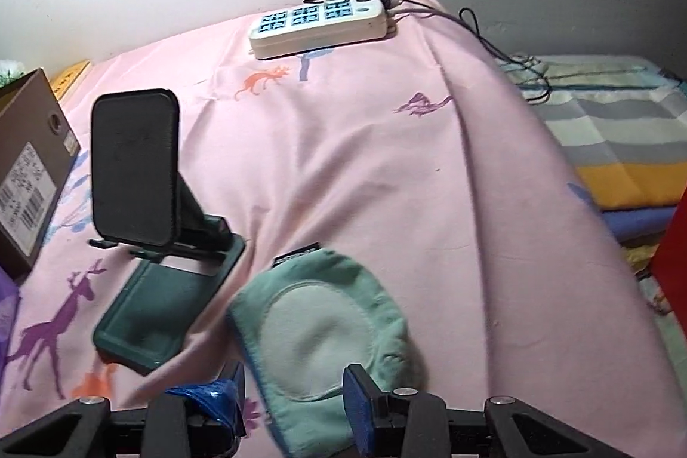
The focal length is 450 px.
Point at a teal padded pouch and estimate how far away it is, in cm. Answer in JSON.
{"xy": [316, 314], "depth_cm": 22.1}
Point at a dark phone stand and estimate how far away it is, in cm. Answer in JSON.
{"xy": [144, 328], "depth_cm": 26.1}
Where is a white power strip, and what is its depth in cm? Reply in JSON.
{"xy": [313, 26], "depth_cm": 47.0}
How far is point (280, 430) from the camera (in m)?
0.193
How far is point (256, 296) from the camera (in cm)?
24.2
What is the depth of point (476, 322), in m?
0.216
